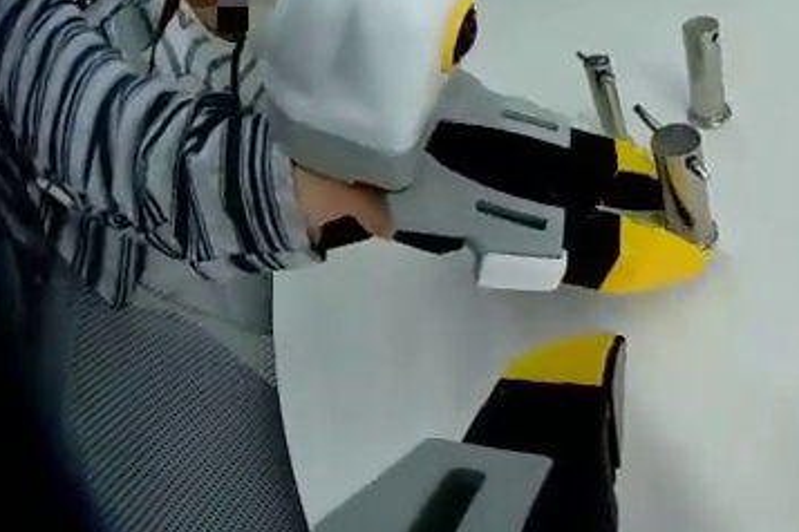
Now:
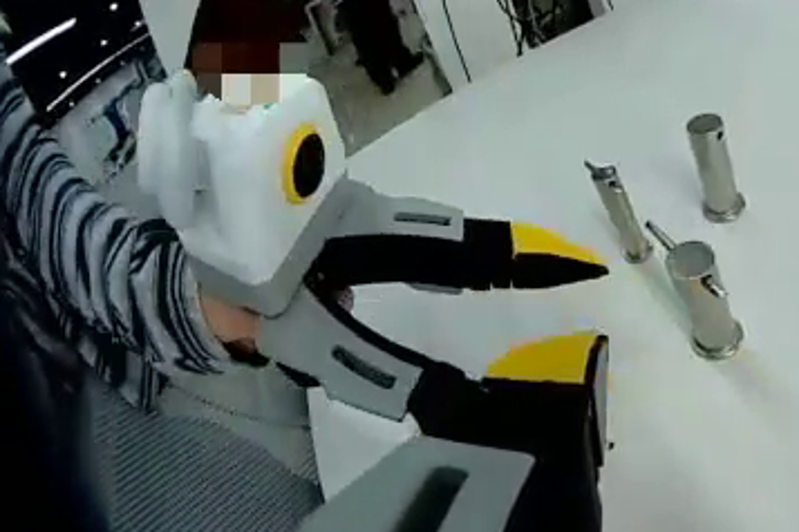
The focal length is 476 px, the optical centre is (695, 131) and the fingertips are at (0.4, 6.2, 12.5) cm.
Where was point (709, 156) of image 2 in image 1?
[702, 60]
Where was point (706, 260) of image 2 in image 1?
[692, 142]
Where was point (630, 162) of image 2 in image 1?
[620, 64]
